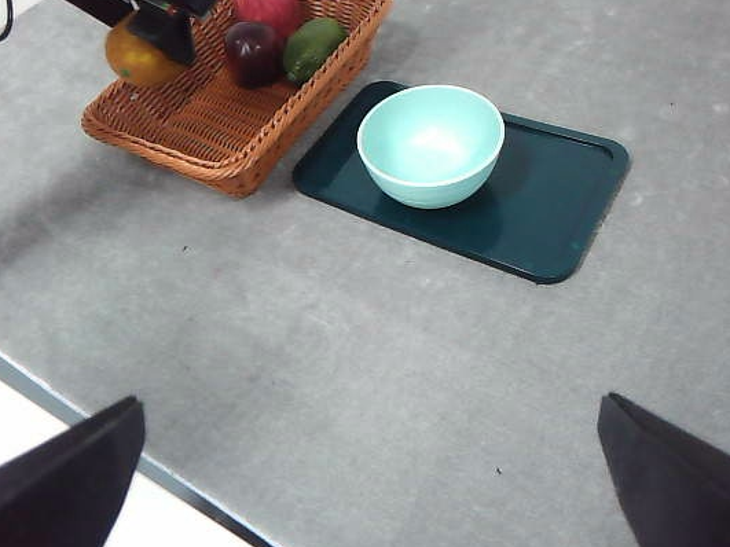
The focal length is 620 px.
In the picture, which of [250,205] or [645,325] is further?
[250,205]

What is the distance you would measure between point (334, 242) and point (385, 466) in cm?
19.8

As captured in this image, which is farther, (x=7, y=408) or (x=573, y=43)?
(x=573, y=43)

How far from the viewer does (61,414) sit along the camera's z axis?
0.472 meters

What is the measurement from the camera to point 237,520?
0.404m

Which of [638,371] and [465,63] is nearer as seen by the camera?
[638,371]

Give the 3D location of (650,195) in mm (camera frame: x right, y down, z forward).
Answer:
(235, -64, 508)

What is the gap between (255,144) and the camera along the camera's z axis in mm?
525

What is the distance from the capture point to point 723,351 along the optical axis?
0.422m

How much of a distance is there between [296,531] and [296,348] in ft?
0.429

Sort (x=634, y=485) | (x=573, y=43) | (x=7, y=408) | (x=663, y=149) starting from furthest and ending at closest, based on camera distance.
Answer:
1. (x=573, y=43)
2. (x=663, y=149)
3. (x=7, y=408)
4. (x=634, y=485)

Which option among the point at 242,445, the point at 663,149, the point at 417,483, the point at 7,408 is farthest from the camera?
the point at 663,149

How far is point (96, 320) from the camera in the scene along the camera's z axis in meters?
0.513

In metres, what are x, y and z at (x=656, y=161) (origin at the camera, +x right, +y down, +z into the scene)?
(0.249, -0.096, 0.529)

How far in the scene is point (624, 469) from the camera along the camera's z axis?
0.111 metres

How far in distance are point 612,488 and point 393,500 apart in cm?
13.4

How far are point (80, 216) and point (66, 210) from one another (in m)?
0.019

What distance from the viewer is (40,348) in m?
0.505

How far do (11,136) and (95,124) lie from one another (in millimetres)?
177

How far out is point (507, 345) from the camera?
44.7cm

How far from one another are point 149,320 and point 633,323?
372 millimetres

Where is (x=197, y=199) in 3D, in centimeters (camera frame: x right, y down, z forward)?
(-15.7, -6.9, 58.1)

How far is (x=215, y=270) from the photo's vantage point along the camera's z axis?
528 millimetres
